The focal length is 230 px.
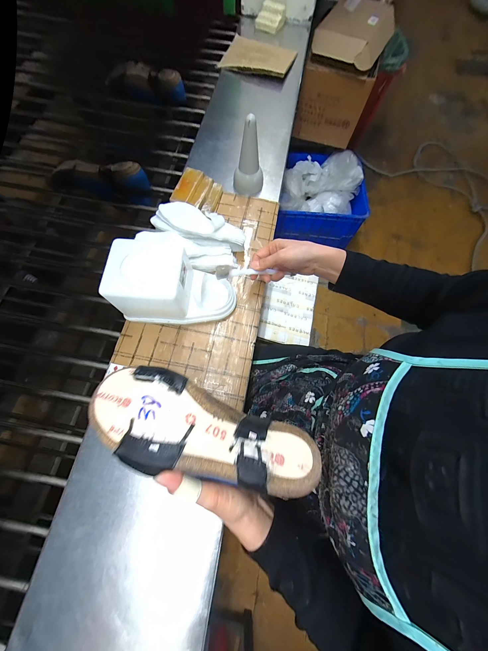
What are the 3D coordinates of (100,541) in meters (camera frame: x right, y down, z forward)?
(-0.201, 0.303, 0.324)

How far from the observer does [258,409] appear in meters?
0.464

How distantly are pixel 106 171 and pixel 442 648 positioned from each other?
0.770m

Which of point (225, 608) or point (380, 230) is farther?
point (380, 230)

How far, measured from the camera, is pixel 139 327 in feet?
1.354

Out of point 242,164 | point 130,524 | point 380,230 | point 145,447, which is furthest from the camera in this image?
point 380,230

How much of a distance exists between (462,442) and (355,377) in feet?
0.356

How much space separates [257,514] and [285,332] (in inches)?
19.42

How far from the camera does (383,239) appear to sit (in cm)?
151.7

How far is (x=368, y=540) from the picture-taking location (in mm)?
168

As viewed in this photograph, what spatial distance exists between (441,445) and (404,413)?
35 millimetres

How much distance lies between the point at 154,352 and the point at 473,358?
394mm

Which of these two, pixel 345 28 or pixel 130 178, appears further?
pixel 345 28

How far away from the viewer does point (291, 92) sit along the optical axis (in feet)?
2.217

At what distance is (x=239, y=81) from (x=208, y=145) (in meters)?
0.298

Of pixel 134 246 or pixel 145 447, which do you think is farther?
pixel 134 246

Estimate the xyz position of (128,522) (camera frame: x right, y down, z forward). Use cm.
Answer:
(-16.4, 27.9, 32.7)

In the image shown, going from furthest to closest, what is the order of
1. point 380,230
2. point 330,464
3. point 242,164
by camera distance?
point 380,230, point 242,164, point 330,464

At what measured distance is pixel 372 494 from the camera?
0.178 m

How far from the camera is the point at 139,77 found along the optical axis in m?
0.656

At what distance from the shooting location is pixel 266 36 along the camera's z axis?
78.8cm

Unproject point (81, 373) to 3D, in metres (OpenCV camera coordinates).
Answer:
(-0.686, 0.202, 0.977)

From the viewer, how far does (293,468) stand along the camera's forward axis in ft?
0.707
